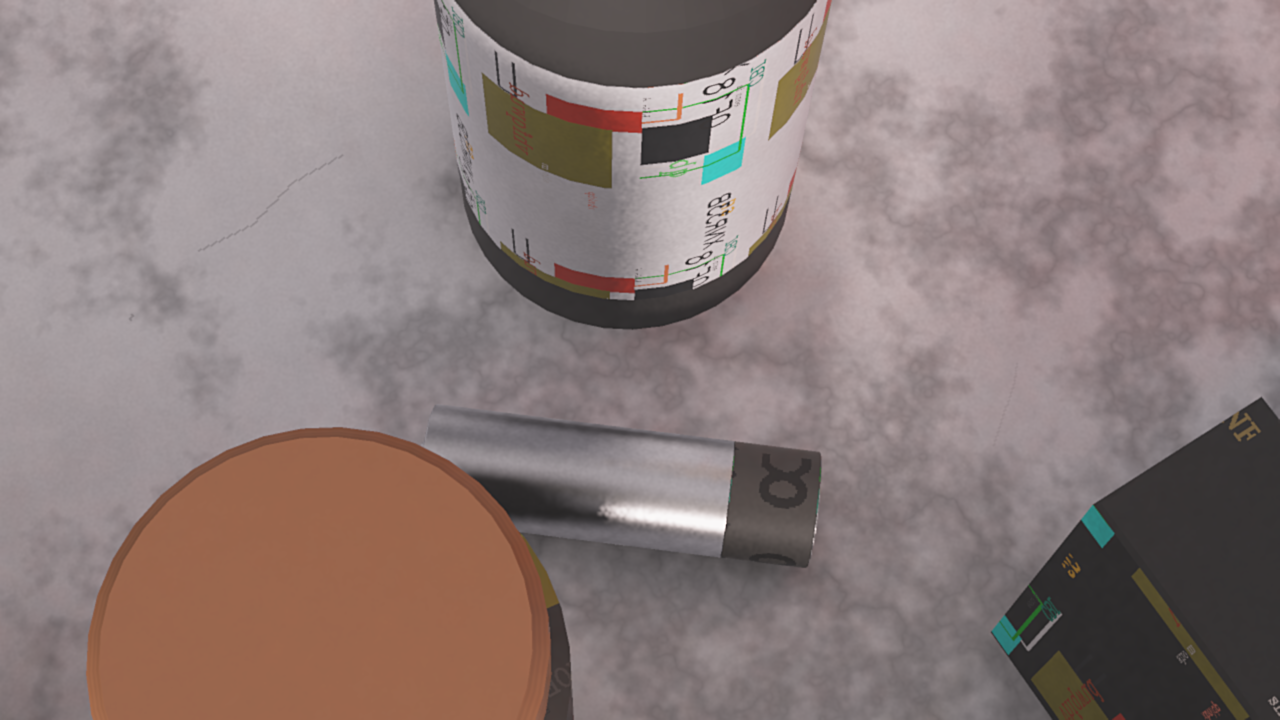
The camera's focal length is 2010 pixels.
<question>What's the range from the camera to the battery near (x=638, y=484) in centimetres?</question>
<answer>Approx. 35.0 cm.</answer>
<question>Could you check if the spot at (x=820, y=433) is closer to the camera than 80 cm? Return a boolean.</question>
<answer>True</answer>
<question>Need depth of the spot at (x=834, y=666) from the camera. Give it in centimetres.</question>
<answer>Approx. 36.1 cm.</answer>
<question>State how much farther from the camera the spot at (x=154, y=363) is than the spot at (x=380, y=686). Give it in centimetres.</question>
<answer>Approx. 13.9 cm.</answer>
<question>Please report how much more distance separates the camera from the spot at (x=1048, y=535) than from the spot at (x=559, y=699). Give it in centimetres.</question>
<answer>Approx. 11.2 cm.</answer>
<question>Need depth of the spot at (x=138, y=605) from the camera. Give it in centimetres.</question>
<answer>Approx. 24.2 cm.</answer>
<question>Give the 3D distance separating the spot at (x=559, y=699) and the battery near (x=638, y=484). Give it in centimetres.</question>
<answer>Approx. 9.5 cm.</answer>
